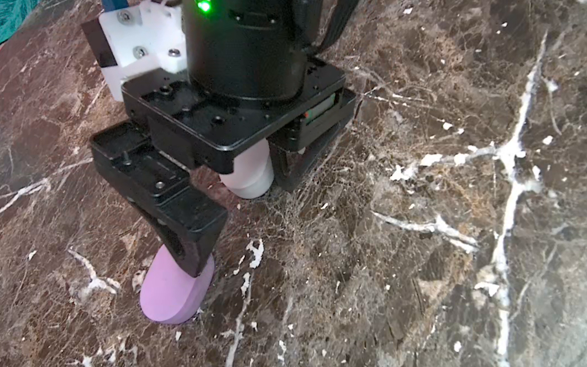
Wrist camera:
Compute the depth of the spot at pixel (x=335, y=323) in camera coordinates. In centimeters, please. roughly 23.9 centimeters
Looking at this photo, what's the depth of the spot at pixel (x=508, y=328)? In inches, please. roughly 8.1 inches
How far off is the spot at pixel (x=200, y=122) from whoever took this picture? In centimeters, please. roughly 16.8 centimeters
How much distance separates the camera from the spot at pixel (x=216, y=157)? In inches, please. roughly 6.2 inches
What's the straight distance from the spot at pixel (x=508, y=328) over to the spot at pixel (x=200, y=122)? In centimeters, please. roughly 20.1 centimeters
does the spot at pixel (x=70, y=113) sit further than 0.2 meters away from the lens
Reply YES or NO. YES
